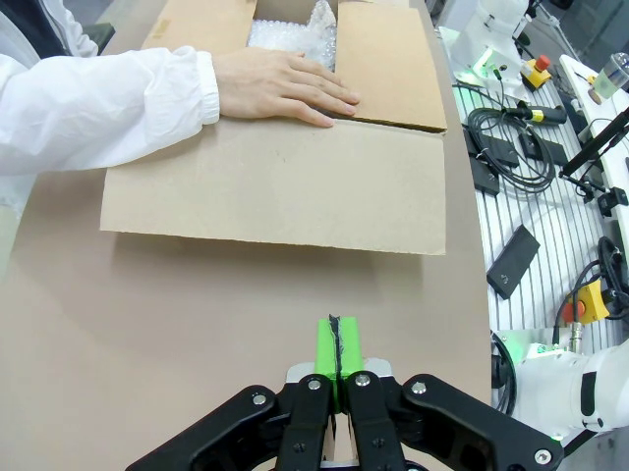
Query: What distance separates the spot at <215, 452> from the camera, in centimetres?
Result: 8.3 cm
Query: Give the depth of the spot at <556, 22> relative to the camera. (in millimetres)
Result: 2438 mm
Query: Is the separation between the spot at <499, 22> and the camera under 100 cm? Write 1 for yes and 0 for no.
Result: 1
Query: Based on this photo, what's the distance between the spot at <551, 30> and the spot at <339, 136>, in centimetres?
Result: 368.2 cm
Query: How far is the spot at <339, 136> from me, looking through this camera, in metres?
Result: 0.335 m
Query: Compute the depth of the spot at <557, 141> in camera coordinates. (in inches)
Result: 29.0 in
